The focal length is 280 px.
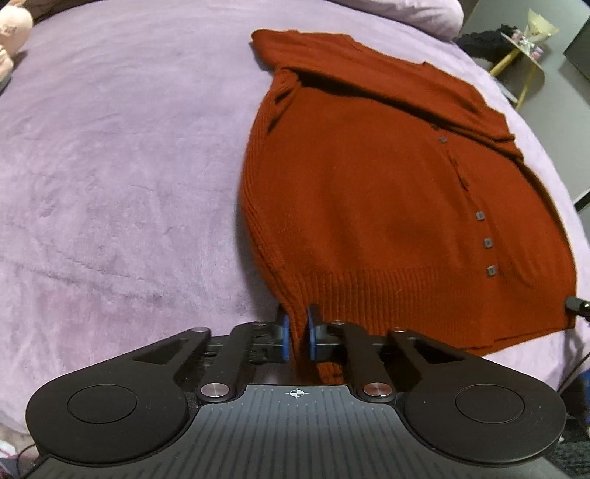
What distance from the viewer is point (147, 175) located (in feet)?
0.600

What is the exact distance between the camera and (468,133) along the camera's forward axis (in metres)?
0.319

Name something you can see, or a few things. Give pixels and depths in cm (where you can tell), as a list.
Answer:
- pink soft toy [11,33]
- rust-red knit cardigan [387,199]: 20.7 cm
- small yellow-legged stand [523,55]
- purple plush bedspread [110,165]: 17.8 cm

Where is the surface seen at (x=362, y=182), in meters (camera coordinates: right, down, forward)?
(0.053, -0.048, 0.209)

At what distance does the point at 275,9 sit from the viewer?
440 mm

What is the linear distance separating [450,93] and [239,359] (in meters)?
0.494

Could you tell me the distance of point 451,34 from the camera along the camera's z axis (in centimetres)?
65.6

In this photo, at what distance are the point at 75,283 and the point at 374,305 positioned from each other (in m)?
0.197

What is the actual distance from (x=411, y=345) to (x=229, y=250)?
129 mm

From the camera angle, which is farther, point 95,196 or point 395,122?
point 395,122

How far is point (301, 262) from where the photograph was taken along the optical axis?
0.533 feet

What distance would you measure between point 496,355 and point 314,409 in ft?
0.759

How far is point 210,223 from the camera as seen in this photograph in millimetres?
180

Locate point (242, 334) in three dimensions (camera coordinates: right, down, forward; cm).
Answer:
(-1.8, 3.2, 9.1)

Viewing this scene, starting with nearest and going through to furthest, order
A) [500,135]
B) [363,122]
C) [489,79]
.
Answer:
[363,122]
[500,135]
[489,79]

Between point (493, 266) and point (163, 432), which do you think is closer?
point (163, 432)

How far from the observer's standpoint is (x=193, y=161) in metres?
0.198

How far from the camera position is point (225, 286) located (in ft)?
0.547
